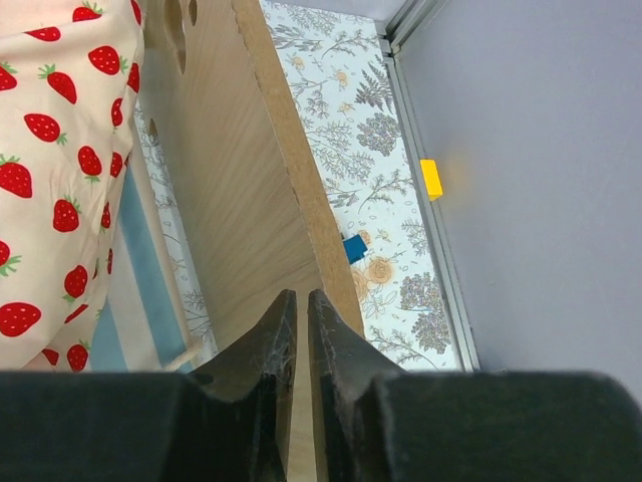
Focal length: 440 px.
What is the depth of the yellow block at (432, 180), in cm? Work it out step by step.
Actual size ≈ 5.3 cm
Edges: (427, 159), (437, 198)
Size in the image = √((437 − 427)² + (198 − 159)²) = 40 px
Depth = focal length × actual size ÷ size in the image = 440 × 5.3 ÷ 40 = 58.3 cm
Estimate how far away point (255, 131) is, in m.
0.176
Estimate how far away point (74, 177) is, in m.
0.204
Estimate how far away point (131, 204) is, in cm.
29.1
